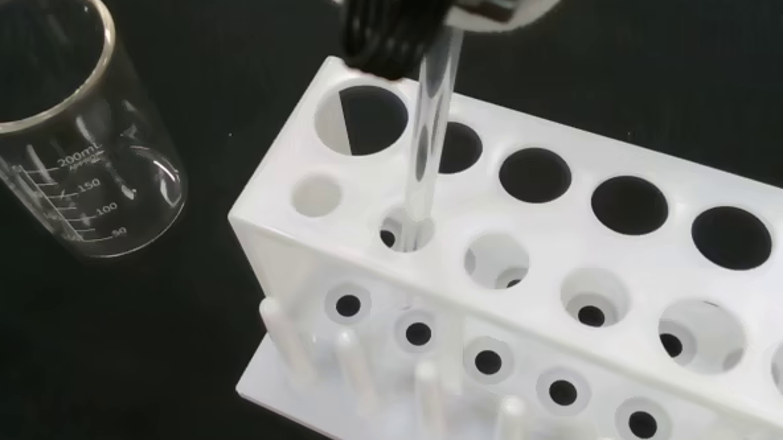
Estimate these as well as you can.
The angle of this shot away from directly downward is 31 deg.
